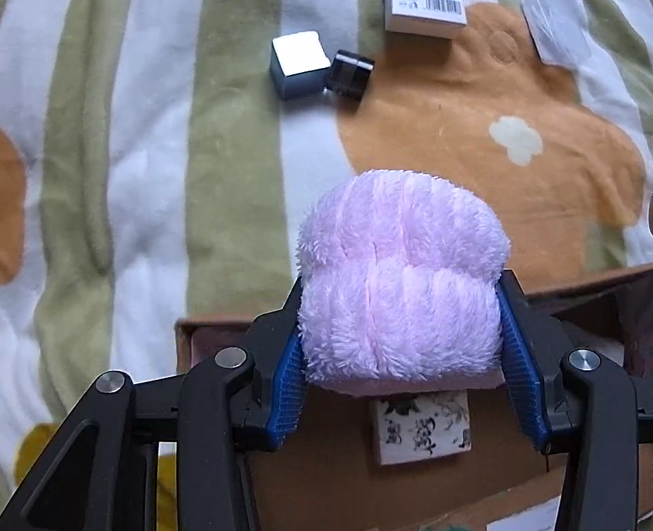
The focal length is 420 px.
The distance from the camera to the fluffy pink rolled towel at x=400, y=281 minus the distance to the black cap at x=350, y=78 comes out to -20.2 cm.
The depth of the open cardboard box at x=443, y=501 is 26.3 cm.
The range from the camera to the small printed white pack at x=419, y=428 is 25.5 cm.
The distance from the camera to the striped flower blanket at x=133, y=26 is 28.3 cm.
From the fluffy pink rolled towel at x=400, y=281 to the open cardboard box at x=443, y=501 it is 24.4 cm.
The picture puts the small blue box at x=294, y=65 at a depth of 28.7 cm.
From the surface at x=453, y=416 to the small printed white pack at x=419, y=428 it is 2.4 cm.
